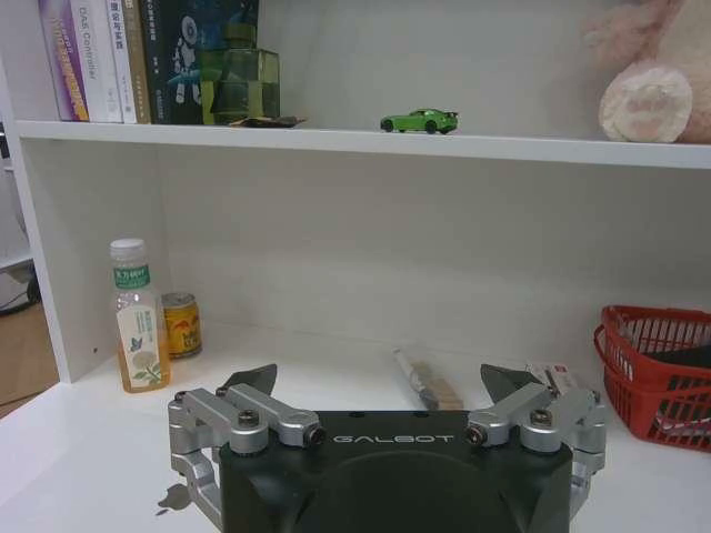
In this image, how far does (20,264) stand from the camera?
96.75 inches

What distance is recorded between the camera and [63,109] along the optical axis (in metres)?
0.538

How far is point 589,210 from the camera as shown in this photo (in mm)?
606

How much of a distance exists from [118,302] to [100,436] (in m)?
0.161

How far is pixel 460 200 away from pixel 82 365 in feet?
1.951

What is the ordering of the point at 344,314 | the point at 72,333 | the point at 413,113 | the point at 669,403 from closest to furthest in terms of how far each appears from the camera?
the point at 413,113 < the point at 669,403 < the point at 72,333 < the point at 344,314

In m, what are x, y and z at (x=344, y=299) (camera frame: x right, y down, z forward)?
(-0.020, 0.046, 0.734)

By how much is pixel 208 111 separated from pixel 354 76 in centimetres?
21.2

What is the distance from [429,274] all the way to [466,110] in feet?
0.809

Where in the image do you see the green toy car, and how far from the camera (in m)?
(419,121), 0.443 m

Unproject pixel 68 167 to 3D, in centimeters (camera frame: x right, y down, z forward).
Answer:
(-37.4, -13.6, 56.1)

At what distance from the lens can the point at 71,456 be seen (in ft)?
1.506

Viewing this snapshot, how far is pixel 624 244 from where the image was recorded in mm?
609

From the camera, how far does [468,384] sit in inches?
24.84

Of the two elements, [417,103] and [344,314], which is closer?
[417,103]

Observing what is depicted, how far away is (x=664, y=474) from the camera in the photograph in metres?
0.474

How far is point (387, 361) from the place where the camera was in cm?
68.9

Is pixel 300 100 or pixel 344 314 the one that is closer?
pixel 300 100
